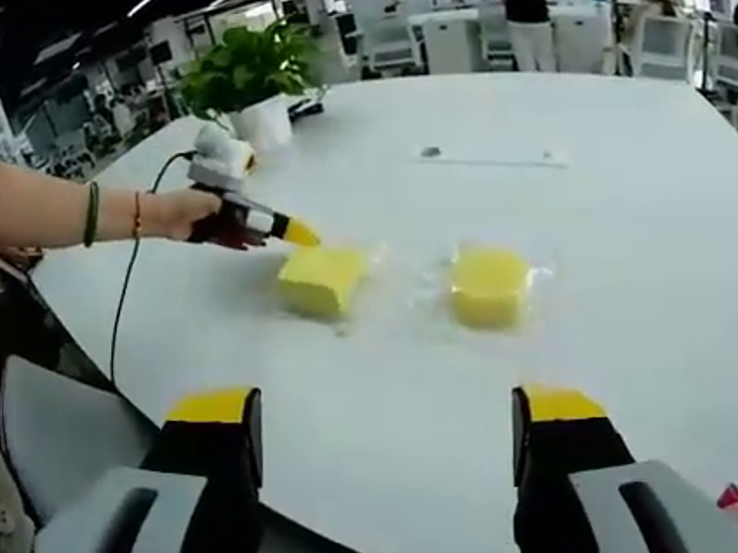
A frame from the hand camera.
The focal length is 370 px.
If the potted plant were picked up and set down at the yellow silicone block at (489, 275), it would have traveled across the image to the right.
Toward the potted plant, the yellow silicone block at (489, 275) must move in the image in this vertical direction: up.
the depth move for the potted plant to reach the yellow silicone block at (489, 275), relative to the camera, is closer
